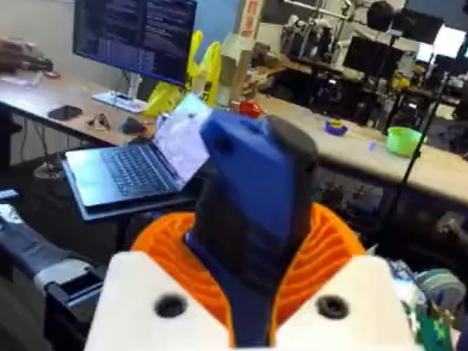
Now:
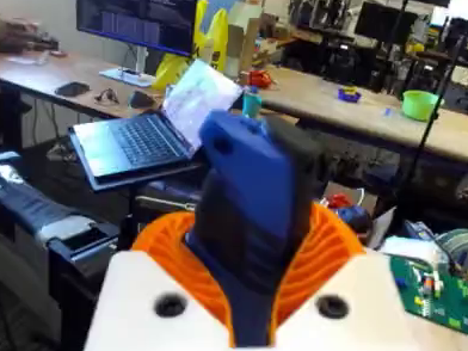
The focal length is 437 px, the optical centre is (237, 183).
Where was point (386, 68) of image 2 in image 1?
[372, 100]
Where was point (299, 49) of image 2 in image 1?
[288, 79]
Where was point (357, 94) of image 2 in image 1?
[343, 128]
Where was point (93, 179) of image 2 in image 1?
[84, 208]
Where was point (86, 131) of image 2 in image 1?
[78, 159]
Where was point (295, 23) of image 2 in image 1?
[286, 53]
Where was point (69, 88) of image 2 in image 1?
[61, 112]
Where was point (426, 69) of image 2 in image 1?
[410, 107]
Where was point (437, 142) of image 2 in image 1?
[419, 178]
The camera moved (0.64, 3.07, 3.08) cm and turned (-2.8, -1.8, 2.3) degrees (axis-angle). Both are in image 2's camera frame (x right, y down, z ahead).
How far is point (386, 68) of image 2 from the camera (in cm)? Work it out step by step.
In image 1: (372, 100)
Lens distortion: small
Without the rotation = (372, 100) rotated by (2.8, 1.8, -2.3) degrees = (385, 71)
Shift in y = 71 − 68 = 3 px, too small to triangulate
Depth by eye ≈ 451.0 cm
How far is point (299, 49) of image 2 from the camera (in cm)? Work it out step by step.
In image 1: (288, 79)
Lens distortion: small
Without the rotation = (288, 79) rotated by (2.8, 1.8, -2.3) degrees = (298, 53)
Shift in y = 53 − 49 = 4 px, too small to triangulate
Depth by eye ≈ 467.2 cm
